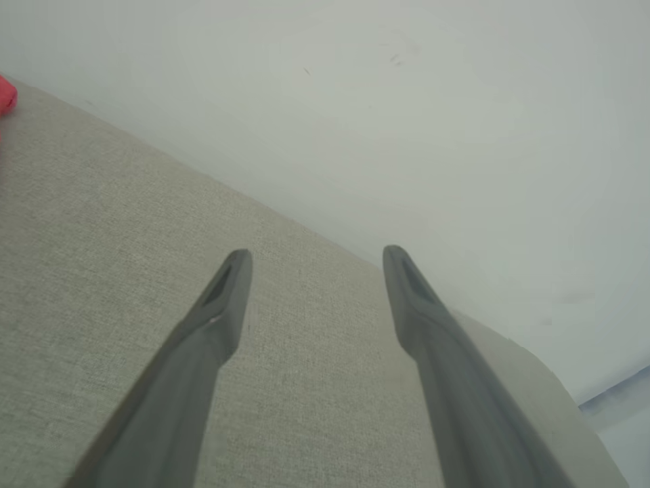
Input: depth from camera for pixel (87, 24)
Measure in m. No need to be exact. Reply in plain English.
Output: The distance from the camera to pixel (87, 24) is 0.46 m.
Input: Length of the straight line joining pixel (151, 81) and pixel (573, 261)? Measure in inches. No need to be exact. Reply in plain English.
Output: Straight-line distance, pixel (151, 81) to pixel (573, 261): 36 in.
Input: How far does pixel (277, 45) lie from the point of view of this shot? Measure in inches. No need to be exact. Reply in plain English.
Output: From the viewpoint of this photo, pixel (277, 45) is 19 in away.
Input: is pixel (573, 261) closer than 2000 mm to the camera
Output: Yes
